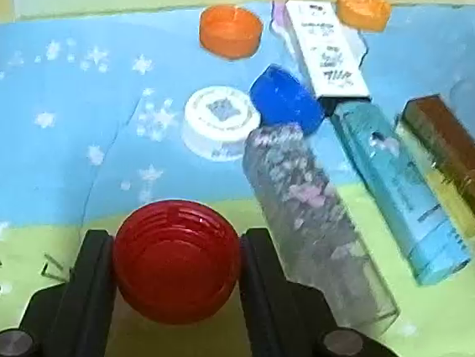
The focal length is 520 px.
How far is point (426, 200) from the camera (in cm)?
16.7
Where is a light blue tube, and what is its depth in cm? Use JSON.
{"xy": [396, 186], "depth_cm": 17.2}
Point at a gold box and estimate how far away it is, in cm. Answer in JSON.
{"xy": [457, 157], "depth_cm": 17.5}
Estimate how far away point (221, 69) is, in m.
0.231
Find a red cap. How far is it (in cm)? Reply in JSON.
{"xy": [176, 261], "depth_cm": 11.0}
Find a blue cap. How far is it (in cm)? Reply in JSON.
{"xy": [285, 97], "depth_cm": 19.4}
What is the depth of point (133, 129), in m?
0.199
